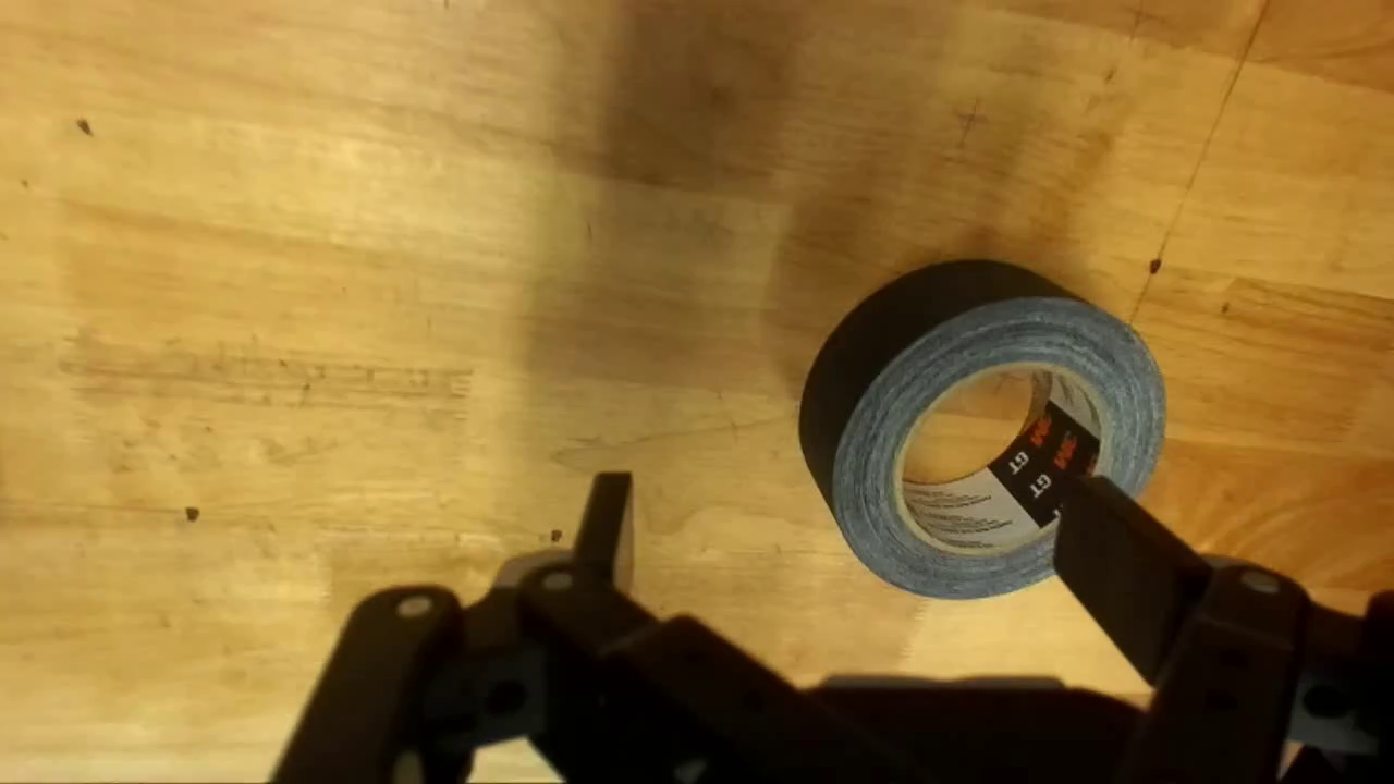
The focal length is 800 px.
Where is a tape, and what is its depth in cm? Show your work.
Pixel: (970, 319)
Edges: (847, 541), (1095, 308)
Size in pixels = √((1095 − 847)² + (541 − 308)²) = 340 px
Physical size ≈ 11.9 cm
Distance = focal length × physical size / size in pixels = 800 × 11.9 / 340 = 28.0 cm
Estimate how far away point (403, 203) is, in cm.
27.2
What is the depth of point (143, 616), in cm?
32.9
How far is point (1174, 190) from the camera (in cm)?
30.9
